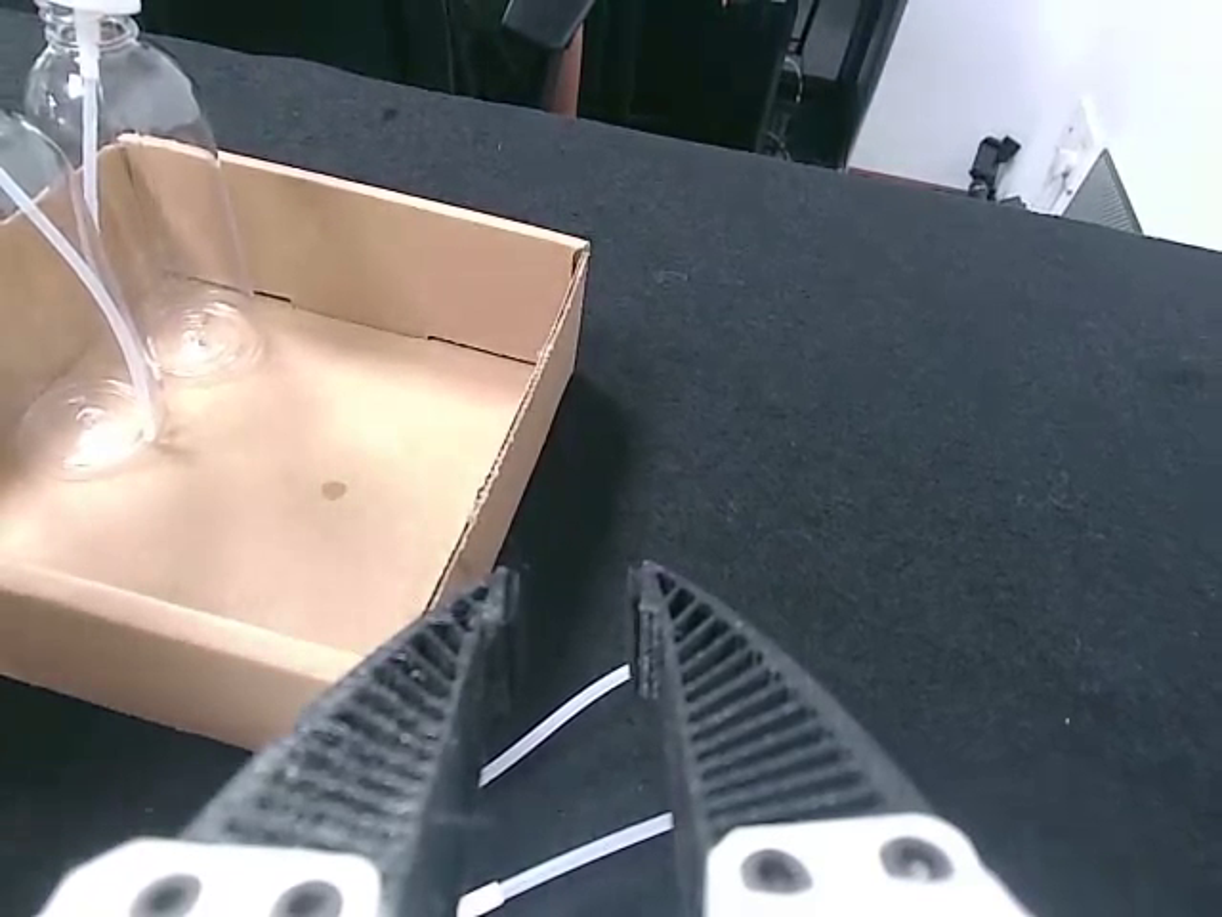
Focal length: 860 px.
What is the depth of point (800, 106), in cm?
178.9
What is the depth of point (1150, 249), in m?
0.45
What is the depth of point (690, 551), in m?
0.30
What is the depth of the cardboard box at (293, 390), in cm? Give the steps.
True size ≈ 18.7 cm
Edge pixels: (189, 730), (357, 186)
Size in pixels = √((357 − 189)² + (730 − 186)²) = 569 px
Distance = focal length × true size ÷ size in pixels = 860 × 18.7 ÷ 569 = 28.3 cm
